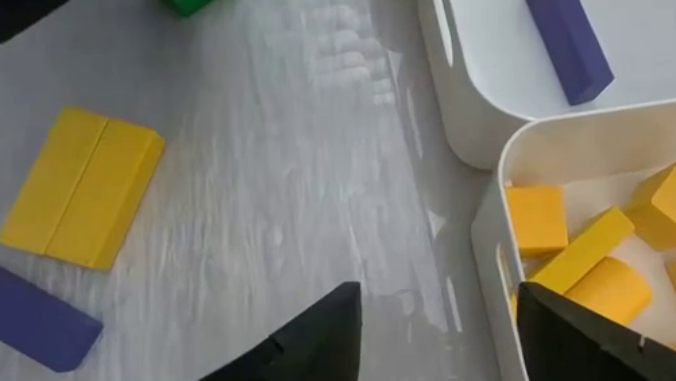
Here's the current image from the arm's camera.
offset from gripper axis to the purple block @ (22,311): left 18.8 centimetres, down 5.4 centimetres
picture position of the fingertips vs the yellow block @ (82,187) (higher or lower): lower
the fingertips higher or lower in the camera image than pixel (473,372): higher
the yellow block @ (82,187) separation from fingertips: 20.2 centimetres
